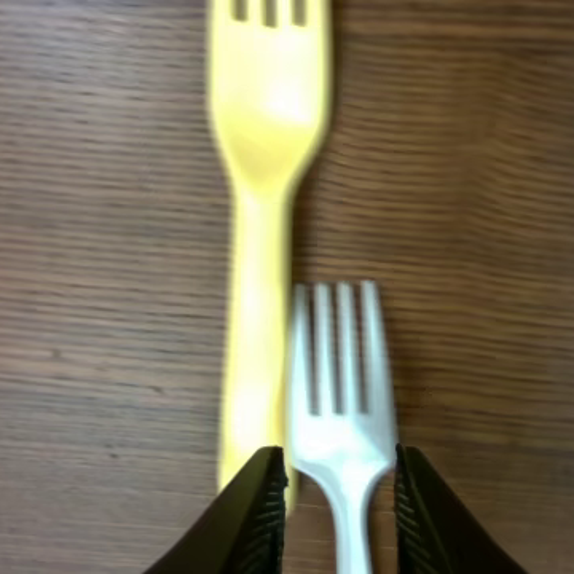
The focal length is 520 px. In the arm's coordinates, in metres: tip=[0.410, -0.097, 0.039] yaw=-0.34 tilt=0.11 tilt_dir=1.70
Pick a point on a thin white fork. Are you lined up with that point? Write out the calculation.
Thin white fork: pixel (340, 429)
Where the gripper would land: (347, 370)
Offset right in the image: about -0.002 m
Offset up in the image: about -0.013 m
Image right, in the arm's axes = (cos(yaw), sin(yaw)) = (cos(-0.34), sin(-0.34)) = (0.943, -0.333)
Image up, in the arm's axes = (-sin(yaw), cos(yaw)) = (0.333, 0.943)
Move = offset right * image right + offset up * image up = -0.002 * (0.943, -0.333) + (-0.013) * (0.333, 0.943) = (-0.006, -0.012) m
Target = tip + move = (0.410, -0.097) + (-0.006, -0.012) = (0.404, -0.109) m
Distance to move = sqrt((-0.006)^2 + (-0.012)^2) = 0.013 m
Lined up (within 0.02 m)? 0.013 < 0.02, so yes
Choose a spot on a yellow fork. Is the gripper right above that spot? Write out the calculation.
Yellow fork: pixel (270, 34)
Where the gripper would land: (347, 370)
Offset right in the image: about -0.017 m
Offset up in the image: about 0.077 m
Image right, in the arm's axes = (cos(yaw), sin(yaw)) = (cos(-0.34), sin(-0.34)) = (0.943, -0.333)
Image up, in the arm's axes = (-sin(yaw), cos(yaw)) = (0.333, 0.943)
Move = offset right * image right + offset up * image up = -0.017 * (0.943, -0.333) + 0.077 * (0.333, 0.943) = (0.010, 0.078) m
Target = tip + move = (0.410, -0.097) + (0.010, 0.078) = (0.420, -0.019) m
Distance to move = sqrt(0.010^2 + 0.078^2) = 0.079 m
Lined up (within 0.02 m)? 0.079 >= 0.02, so no
